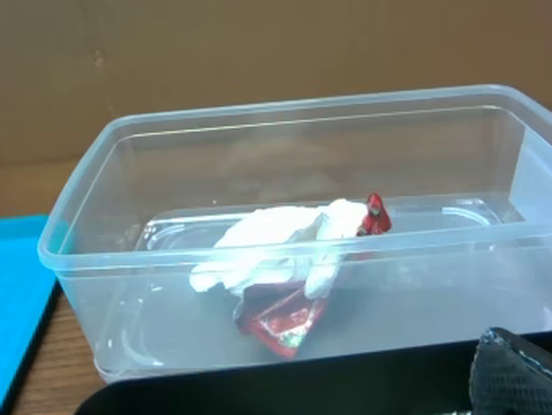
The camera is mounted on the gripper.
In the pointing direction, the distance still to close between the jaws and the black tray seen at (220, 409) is 4.9 in.
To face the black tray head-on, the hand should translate 0.0 in to the right and 6.3 in down.
